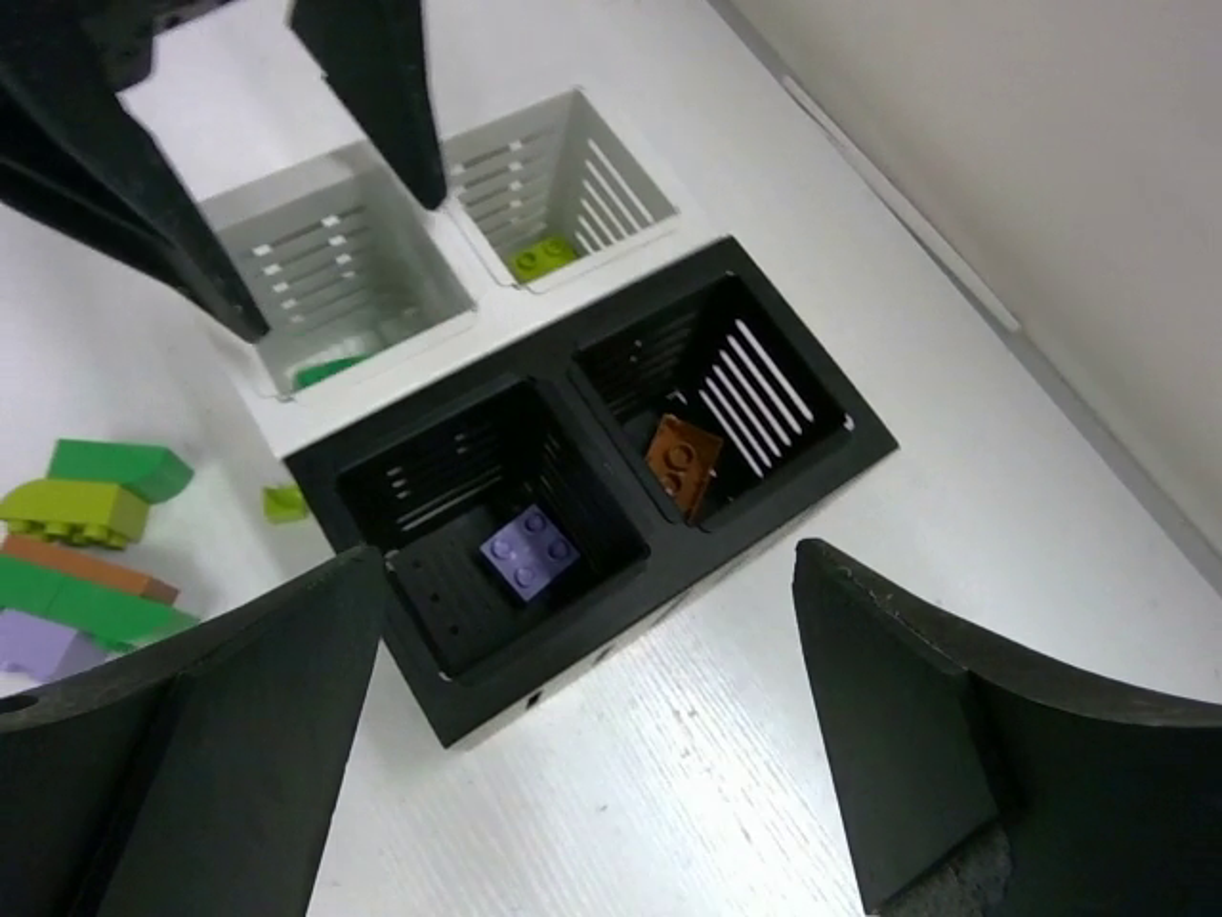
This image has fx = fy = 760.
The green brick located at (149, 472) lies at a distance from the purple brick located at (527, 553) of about 17.5 centimetres.
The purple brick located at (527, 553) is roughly 3.1 centimetres across.
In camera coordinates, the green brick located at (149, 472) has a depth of 33.6 centimetres.
